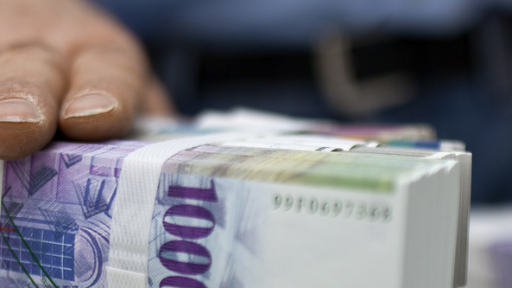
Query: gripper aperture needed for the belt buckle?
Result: I'd estimate 0.054 m.
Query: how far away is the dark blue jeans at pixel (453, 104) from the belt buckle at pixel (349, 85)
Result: Around 0.095 m.
